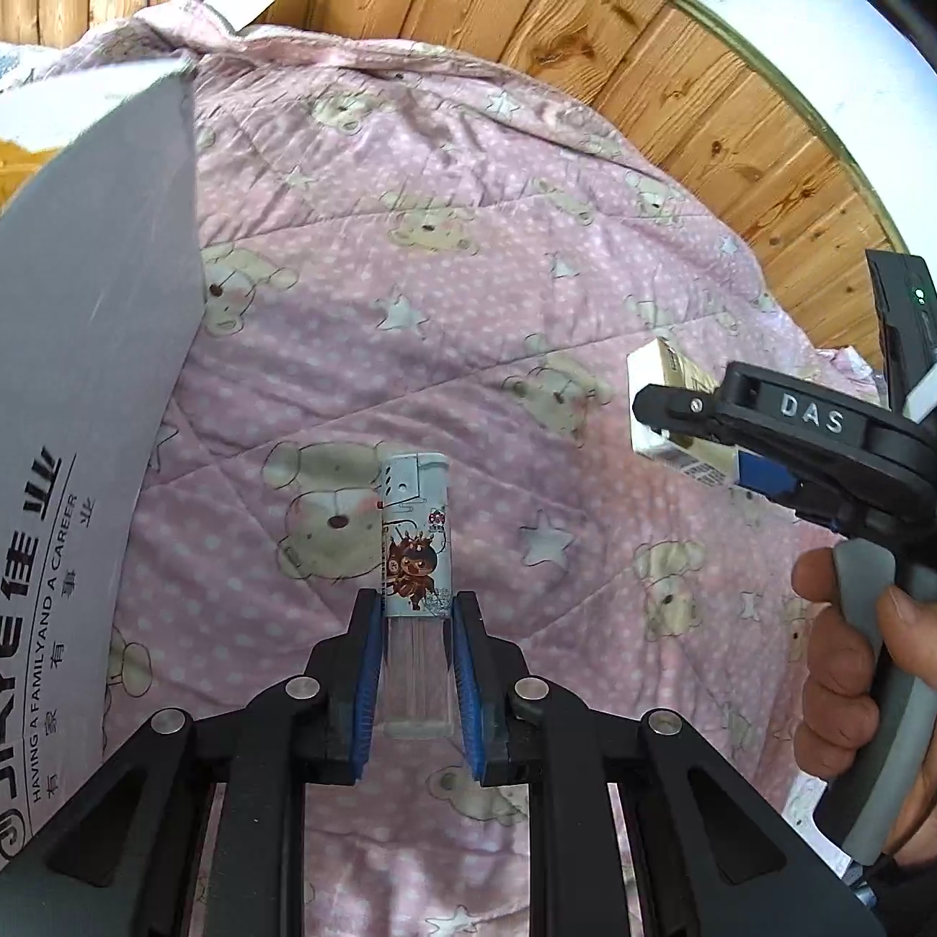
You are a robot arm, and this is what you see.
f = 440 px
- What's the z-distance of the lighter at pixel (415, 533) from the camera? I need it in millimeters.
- That's 119 millimeters.
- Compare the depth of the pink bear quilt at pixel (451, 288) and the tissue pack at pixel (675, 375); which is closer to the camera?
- The tissue pack is in front.
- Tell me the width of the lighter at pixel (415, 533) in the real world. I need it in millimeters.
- 18 millimeters, roughly.
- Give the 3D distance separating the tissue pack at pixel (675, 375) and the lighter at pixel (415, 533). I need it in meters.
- roughly 0.142 meters
